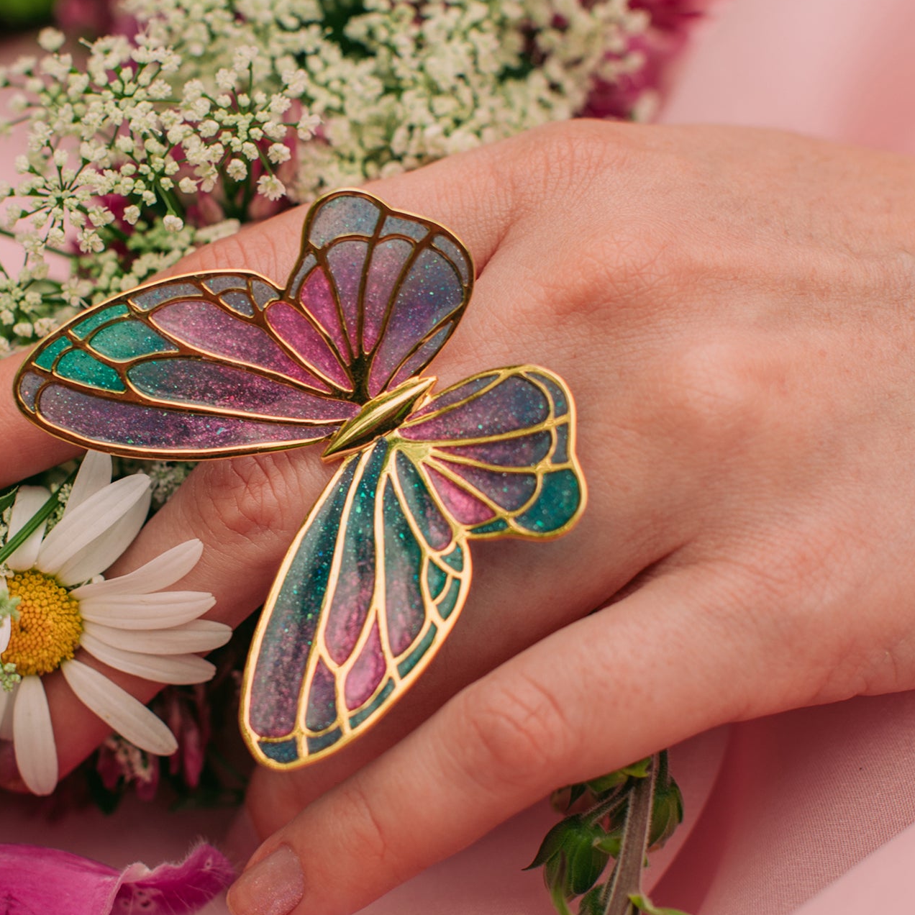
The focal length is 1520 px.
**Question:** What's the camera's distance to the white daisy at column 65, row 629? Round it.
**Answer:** approximately 19 cm

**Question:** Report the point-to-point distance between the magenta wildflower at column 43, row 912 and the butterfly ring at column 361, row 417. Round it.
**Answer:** approximately 7 cm

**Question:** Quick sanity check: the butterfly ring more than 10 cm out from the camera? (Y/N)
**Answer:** Y

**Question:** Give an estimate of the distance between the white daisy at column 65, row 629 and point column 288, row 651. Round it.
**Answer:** approximately 3 cm

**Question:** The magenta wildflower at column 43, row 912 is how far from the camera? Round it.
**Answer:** approximately 19 cm

